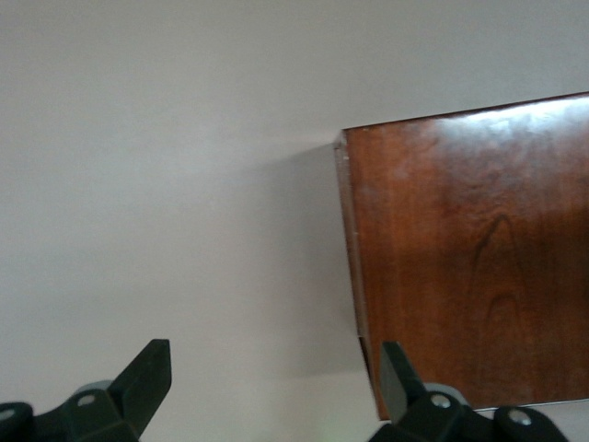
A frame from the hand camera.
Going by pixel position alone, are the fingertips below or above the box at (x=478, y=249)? Below.
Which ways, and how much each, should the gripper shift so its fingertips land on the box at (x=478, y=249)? Right by 20.6 cm / up by 1.7 cm / forward by 22.4 cm.
